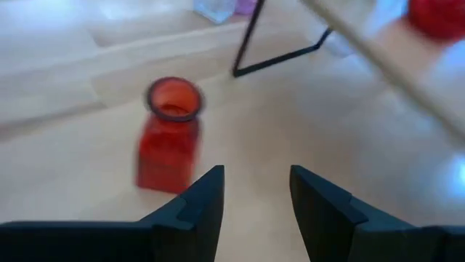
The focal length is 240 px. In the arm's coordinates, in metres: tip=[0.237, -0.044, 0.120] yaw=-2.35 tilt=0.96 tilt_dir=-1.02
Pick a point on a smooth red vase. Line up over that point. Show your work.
Smooth red vase: pixel (168, 143)
Going straight down, the gripper lands at: (200, 228)
Error right in the image ~ -0.041 m
Error up in the image ~ 0.048 m
Image right, in the arm's axes = (cos(yaw), sin(yaw)) = (cos(-2.35), sin(-2.35)) = (-0.703, -0.711)
Image up, in the arm's axes = (-sin(yaw), cos(yaw)) = (0.711, -0.703)
Move = error right * image right + error up * image up = -0.041 * (-0.703, -0.711) + 0.048 * (0.711, -0.703) = (0.063, -0.005) m
Target = tip + move = (0.237, -0.044) + (0.063, -0.005) = (0.300, -0.049) m
Length of the move = sqrt(0.063**2 + (-0.005)**2) = 0.063 m
Lined up already (within 0.02 m)? 0.063 >= 0.02, so no
